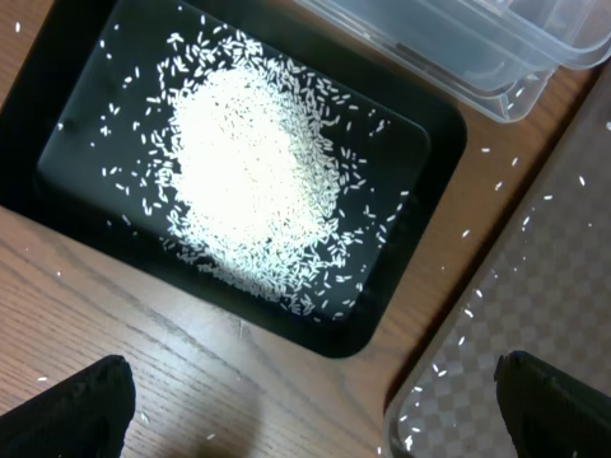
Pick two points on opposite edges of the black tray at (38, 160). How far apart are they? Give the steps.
Real size ≈ 27.9 cm
Opposite edges: (29, 54), (420, 237)
Size in the image = √((420 - 29)² + (237 - 54)²) = 432 px
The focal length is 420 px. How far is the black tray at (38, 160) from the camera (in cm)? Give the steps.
Distance = focal length × real size / size in the image = 420 × 27.9 / 432 = 27.1 cm
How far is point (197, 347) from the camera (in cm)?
30.5
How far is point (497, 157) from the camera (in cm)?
31.4
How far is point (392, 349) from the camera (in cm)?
31.5
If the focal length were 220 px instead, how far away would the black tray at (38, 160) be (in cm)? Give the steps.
Distance = focal length × real size / size in the image = 220 × 27.9 / 432 = 14.2 cm
